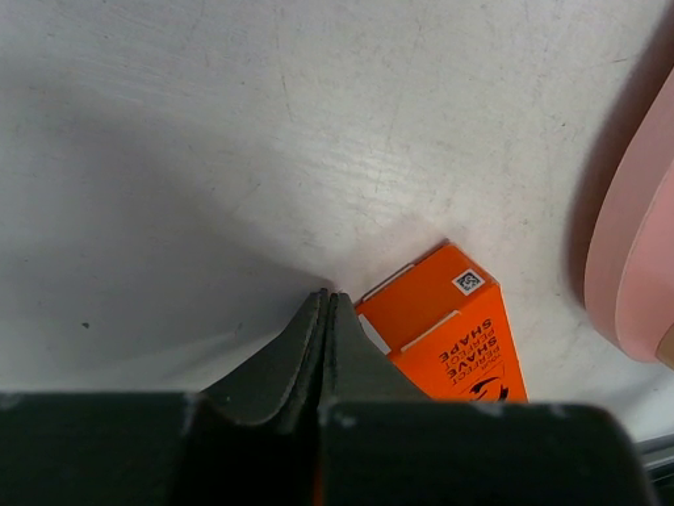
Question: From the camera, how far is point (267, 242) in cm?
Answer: 13.3

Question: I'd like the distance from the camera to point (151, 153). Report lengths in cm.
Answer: 10.8

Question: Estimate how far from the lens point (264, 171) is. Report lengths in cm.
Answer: 12.2

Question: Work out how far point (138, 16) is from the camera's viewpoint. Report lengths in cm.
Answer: 9.3

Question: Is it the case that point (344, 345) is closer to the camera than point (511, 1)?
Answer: yes

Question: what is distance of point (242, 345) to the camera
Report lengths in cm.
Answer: 14.8

